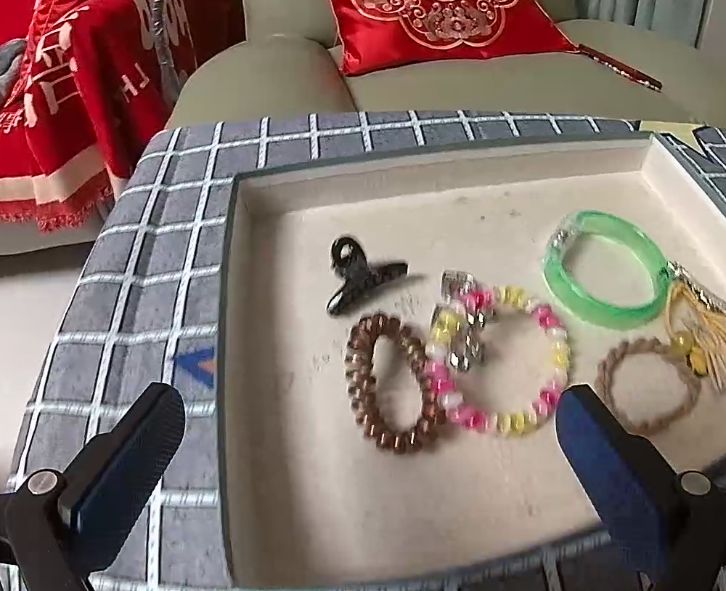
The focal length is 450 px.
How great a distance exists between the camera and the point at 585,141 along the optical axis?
25.8cm

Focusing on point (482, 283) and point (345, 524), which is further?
point (482, 283)

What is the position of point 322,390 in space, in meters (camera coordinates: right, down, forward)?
(-0.017, 0.042, 0.192)

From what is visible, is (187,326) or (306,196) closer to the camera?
(187,326)

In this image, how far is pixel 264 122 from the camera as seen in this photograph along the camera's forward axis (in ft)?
1.103

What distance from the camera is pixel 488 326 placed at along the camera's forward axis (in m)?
0.207

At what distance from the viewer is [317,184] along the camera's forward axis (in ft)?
0.837

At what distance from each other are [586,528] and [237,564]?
13.1 centimetres

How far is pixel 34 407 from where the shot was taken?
7.33 inches

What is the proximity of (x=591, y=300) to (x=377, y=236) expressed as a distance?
12.0 centimetres

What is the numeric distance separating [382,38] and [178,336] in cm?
59.4

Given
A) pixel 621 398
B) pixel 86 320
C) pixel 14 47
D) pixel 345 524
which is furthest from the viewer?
pixel 14 47

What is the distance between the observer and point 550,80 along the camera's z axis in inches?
22.15

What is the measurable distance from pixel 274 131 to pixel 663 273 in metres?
0.290

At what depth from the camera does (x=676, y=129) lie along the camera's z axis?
32.6 cm

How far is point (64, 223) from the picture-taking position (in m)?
0.695

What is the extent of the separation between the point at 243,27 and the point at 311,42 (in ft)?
1.729

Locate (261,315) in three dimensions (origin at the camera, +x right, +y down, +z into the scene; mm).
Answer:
(-50, 10, 218)

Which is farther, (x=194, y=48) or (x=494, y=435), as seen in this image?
(x=194, y=48)

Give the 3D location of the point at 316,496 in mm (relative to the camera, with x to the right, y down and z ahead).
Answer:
(-18, 79, 163)

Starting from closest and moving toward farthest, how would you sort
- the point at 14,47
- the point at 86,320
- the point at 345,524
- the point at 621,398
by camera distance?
1. the point at 345,524
2. the point at 621,398
3. the point at 86,320
4. the point at 14,47

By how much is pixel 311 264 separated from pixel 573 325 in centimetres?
13.9

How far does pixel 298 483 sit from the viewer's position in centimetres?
16.6
